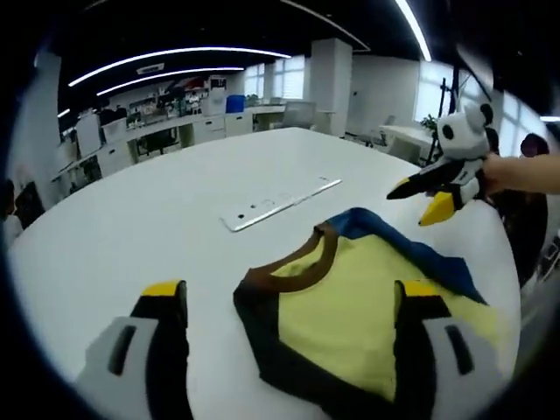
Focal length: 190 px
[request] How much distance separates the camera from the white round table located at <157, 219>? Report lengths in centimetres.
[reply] 29.2 centimetres
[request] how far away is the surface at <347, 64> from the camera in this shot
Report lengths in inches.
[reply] 132.6 inches
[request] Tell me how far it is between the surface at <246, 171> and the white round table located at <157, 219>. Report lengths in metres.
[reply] 0.259 metres
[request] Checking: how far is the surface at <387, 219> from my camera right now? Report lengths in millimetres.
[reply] 325 millimetres
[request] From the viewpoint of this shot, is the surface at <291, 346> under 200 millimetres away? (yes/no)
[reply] yes
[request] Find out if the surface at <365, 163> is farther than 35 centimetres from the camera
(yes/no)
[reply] yes
